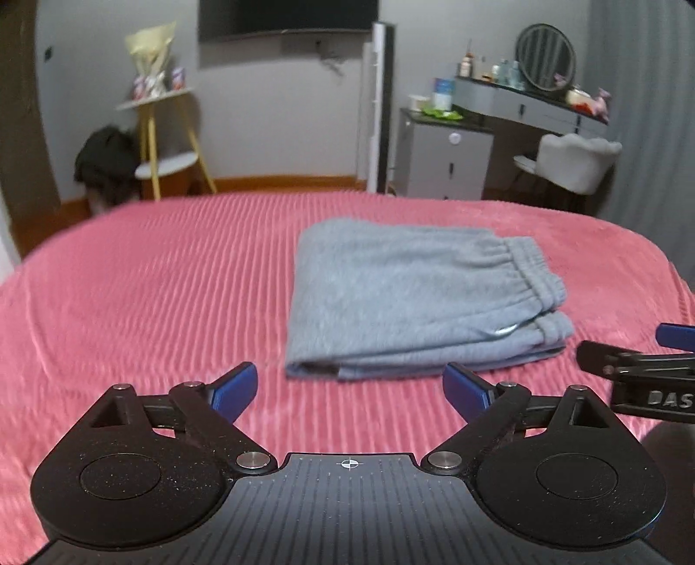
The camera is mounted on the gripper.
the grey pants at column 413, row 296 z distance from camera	1.2 feet
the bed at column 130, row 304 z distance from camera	1.2 feet
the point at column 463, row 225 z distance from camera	1.8 feet
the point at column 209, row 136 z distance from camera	5.6 feet
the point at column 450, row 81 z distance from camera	4.7 feet
